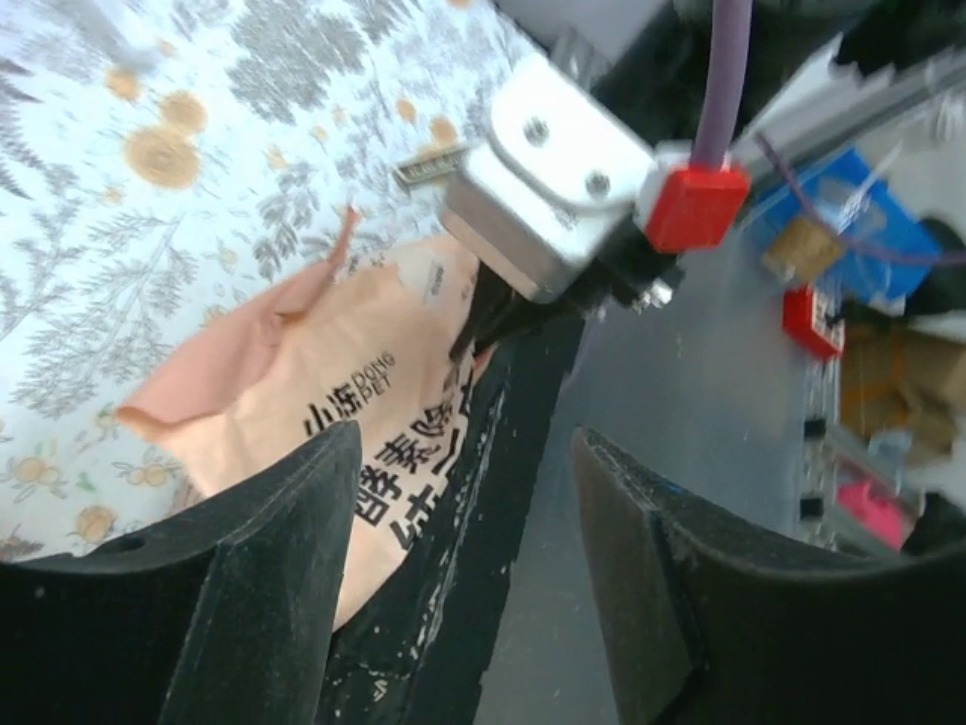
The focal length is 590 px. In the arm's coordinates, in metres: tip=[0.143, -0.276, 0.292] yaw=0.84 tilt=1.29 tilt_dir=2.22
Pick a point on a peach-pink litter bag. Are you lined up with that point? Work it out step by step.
Peach-pink litter bag: at (326, 348)
Spot straight below the gripper: (229, 525)
Offset right in the image: about 0.000 m
Offset up in the image: about 0.064 m
Image right, in the arm's axes = (cos(yaw), sin(yaw)) = (cos(0.84), sin(0.84)) = (0.667, 0.745)
Image up, in the arm's axes = (-sin(yaw), cos(yaw)) = (-0.745, 0.667)
Move = offset right * image right + offset up * image up = 0.000 * (0.667, 0.745) + 0.064 * (-0.745, 0.667) = (-0.048, 0.043) m
Goal = tip + move = (0.143, -0.276) + (-0.048, 0.043) = (0.095, -0.233) m
Length of the move = sqrt((-0.048)^2 + 0.043^2) = 0.064 m
Lined up (within 0.02 m)? 0.064 >= 0.02, so no
